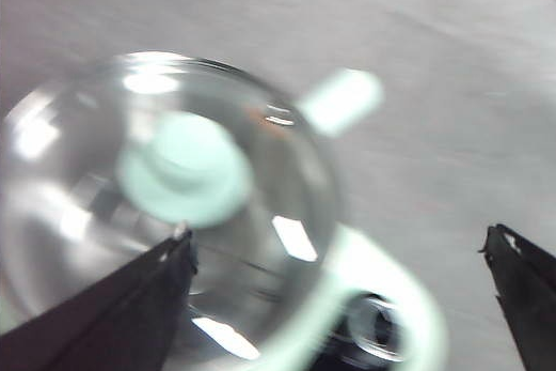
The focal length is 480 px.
Looking down the gripper's axis, how far ahead of the tips is the lid located at column 127, row 151, in centimeters? No need to be exact. Write numbers in words.
=> nine centimetres
The lid located at column 127, row 151 on the left side of the tool? (yes/no)
=> yes
